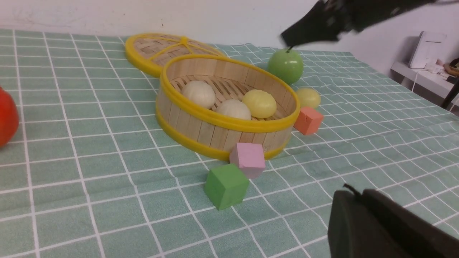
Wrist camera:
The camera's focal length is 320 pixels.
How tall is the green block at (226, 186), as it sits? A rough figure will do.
Its top is 33 mm up.

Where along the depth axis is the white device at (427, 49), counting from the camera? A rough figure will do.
1235 mm.

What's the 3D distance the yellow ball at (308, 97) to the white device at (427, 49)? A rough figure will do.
I get 881 mm.

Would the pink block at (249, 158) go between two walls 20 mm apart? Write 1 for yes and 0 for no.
0

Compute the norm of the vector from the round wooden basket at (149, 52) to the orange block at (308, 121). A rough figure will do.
Somewhere around 330 mm.

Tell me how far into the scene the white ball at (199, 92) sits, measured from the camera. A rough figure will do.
464 mm or so.

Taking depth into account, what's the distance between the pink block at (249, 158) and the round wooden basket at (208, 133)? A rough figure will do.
Looks like 65 mm.

